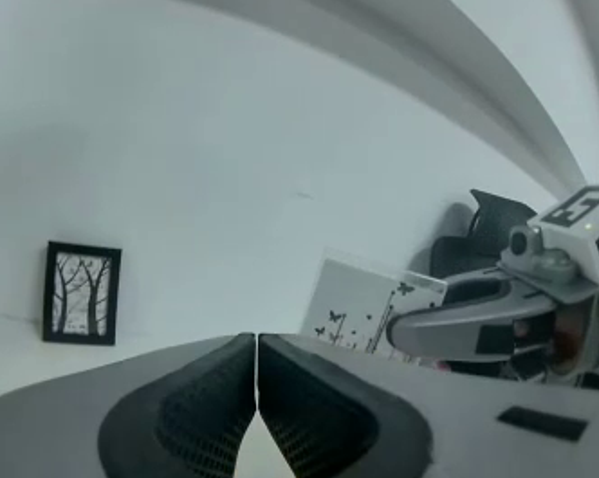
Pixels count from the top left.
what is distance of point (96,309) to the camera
13.2 in
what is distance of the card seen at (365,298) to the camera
7.1 in
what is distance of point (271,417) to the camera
4.1 in
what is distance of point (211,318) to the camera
18.0 in
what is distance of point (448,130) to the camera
26.8 in
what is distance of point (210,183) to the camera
16.1 in
